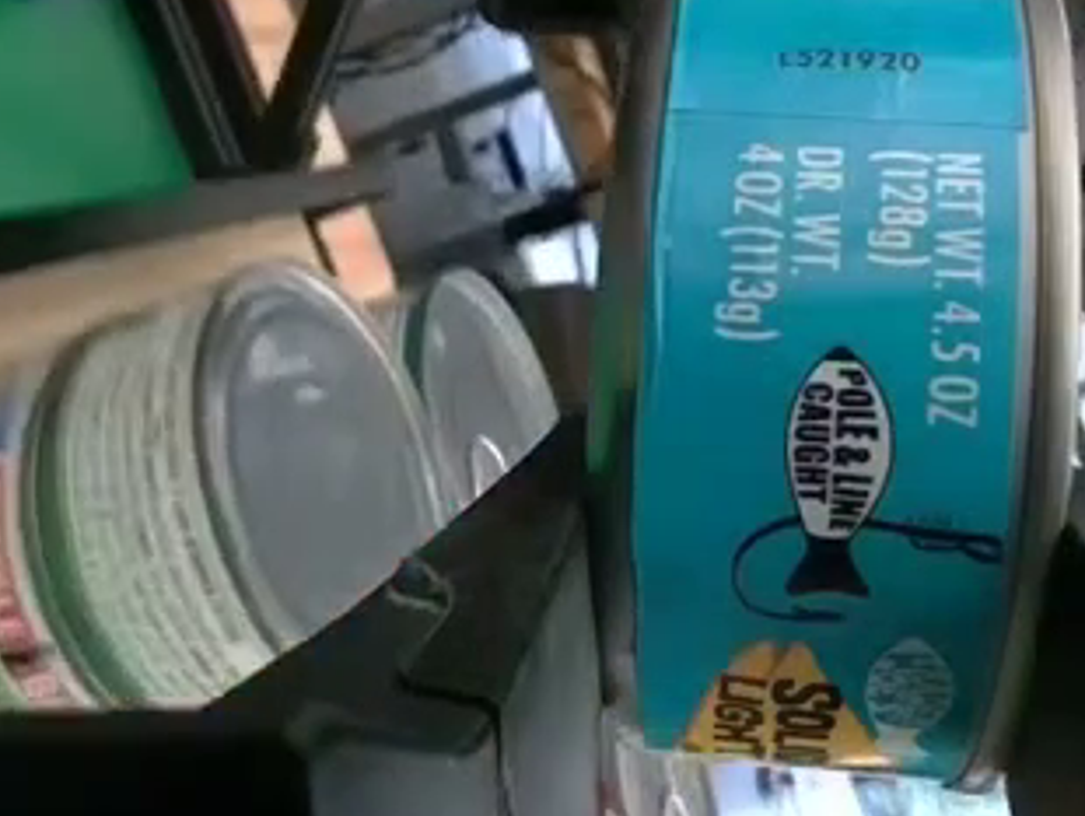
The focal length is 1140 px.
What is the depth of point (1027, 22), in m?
0.09
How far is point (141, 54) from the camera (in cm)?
57.2
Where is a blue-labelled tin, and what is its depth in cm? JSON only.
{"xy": [845, 201], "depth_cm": 8.3}
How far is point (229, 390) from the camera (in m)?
0.18
